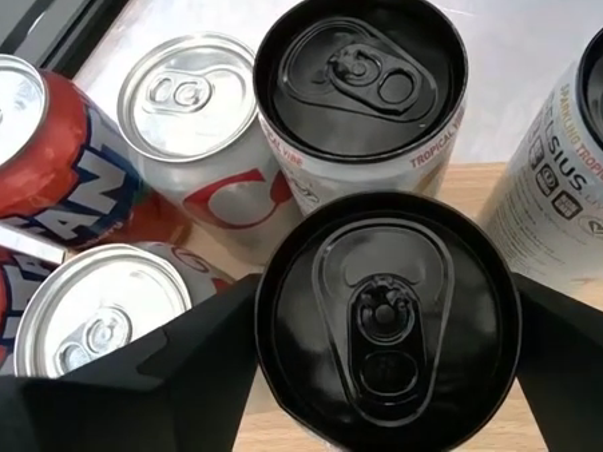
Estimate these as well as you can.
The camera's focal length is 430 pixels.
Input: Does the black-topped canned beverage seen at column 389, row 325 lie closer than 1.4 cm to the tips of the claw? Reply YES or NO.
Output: NO
